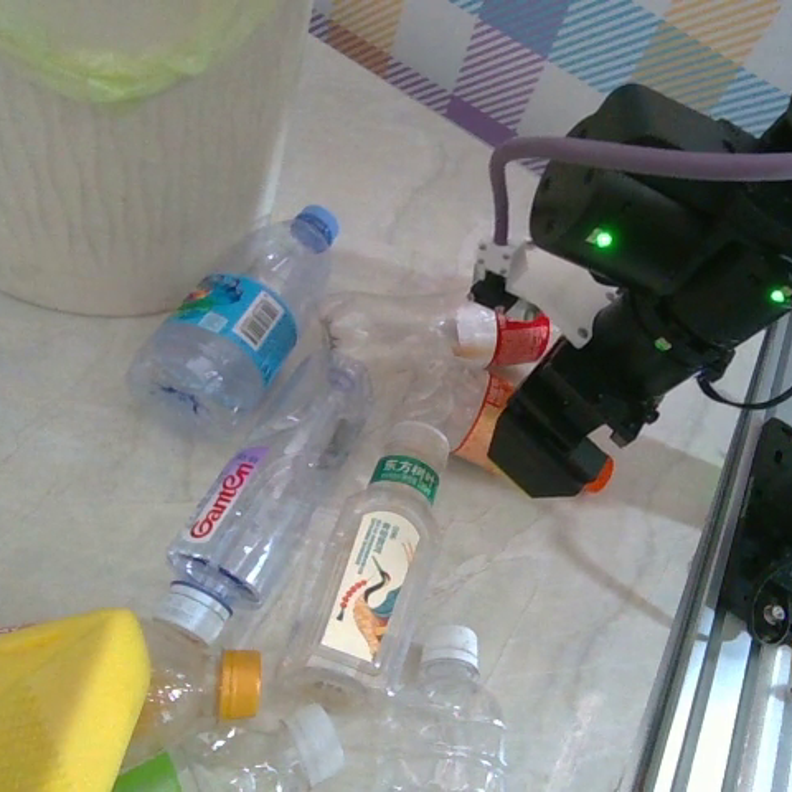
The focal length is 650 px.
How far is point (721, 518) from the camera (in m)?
0.493
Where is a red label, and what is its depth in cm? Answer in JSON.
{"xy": [523, 339], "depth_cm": 46.4}
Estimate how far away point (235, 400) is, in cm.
37.2
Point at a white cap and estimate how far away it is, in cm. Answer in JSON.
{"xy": [317, 743], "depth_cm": 28.7}
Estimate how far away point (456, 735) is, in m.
0.347
